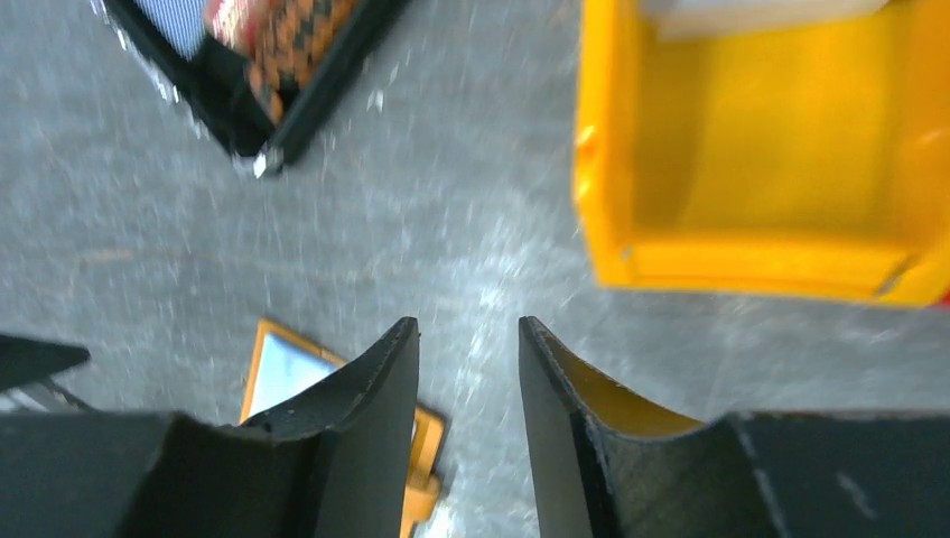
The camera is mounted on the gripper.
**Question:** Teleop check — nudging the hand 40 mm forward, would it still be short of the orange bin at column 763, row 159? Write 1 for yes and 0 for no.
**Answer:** 1

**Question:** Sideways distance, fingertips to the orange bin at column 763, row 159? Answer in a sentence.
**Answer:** Measured left/right from the fingertips, the orange bin at column 763, row 159 sits 129 mm right.

